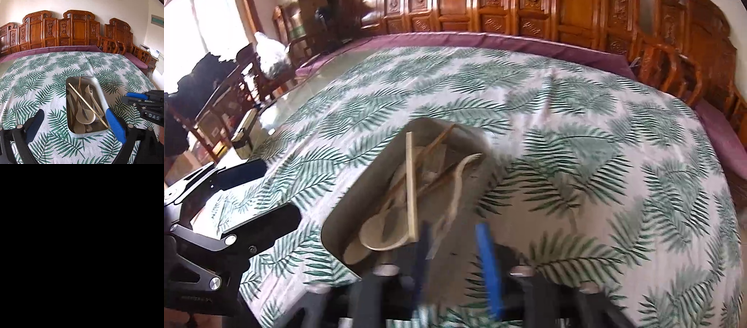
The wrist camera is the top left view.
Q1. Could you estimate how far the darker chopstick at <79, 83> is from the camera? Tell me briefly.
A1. About 29.6 cm.

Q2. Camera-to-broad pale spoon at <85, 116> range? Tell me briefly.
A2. Roughly 21.4 cm.

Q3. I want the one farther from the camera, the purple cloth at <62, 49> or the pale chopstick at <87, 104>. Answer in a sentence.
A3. The purple cloth is the more distant one.

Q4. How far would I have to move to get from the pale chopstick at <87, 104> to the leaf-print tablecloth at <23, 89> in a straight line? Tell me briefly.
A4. 28.6 cm or so.

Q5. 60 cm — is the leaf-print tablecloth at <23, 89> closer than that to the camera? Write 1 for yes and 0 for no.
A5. 1

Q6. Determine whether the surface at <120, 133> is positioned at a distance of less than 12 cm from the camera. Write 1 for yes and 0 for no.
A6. 1

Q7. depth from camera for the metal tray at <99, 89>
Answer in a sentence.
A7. The depth is 28.2 cm.

